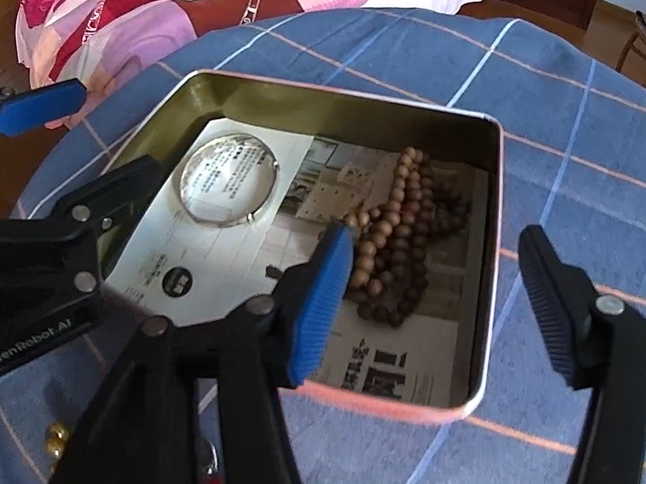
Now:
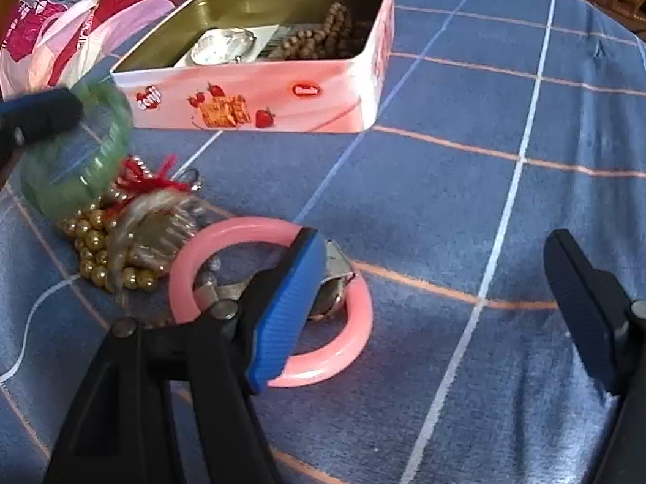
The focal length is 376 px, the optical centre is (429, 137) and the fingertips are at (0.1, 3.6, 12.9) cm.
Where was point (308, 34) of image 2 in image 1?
[365, 199]
